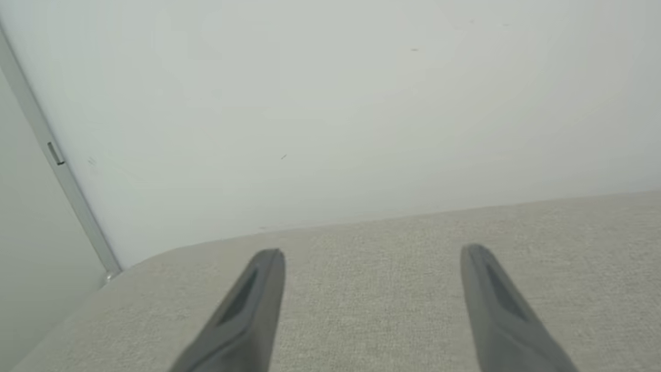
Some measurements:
What distance is point column 208, row 117 from the camera at? Report lengths in mm. Number only.
Answer:
699
What's the range from the camera to point column 298, row 122? Report lengths in mm. Number only.
Answer:
671
How far away from the viewer does point column 622, row 197 sit? Report lengths in mm. Number only.
Answer:
434
What's the z-distance of point column 393, row 208 from the camera? Report lengths in mm. Number only.
Answer:
690
